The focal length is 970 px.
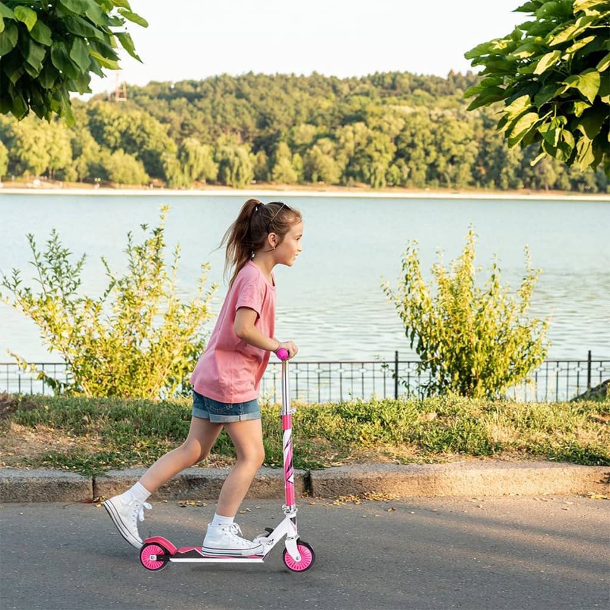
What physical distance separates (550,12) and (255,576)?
3.95m

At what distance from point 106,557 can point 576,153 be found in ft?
12.8

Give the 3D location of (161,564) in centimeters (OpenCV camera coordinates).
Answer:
(-70, 126, 470)

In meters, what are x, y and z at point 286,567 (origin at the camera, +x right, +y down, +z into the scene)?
(-0.09, 1.29, 4.77)

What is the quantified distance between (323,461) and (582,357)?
40.7ft

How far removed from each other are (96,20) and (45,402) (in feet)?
10.6

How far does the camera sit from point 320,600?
4.34m

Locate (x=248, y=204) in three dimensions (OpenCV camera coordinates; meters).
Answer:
(-0.29, -0.51, 4.94)

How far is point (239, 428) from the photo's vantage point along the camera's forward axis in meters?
4.74

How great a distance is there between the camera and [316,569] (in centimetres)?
475

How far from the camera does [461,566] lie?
4789 millimetres

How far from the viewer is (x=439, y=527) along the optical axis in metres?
5.39

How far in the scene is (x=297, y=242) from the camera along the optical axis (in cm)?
495

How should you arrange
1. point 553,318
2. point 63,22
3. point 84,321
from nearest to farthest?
point 63,22, point 84,321, point 553,318

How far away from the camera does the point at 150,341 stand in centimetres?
984

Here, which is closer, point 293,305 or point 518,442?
point 518,442

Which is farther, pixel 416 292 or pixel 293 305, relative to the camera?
pixel 293 305

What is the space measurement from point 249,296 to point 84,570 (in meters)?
1.56

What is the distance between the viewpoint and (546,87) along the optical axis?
6.10 metres

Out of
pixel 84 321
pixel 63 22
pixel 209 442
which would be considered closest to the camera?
pixel 209 442

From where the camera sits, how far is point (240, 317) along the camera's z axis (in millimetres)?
4625

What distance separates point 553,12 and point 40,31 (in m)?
3.19

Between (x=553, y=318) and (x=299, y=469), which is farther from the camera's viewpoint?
(x=553, y=318)
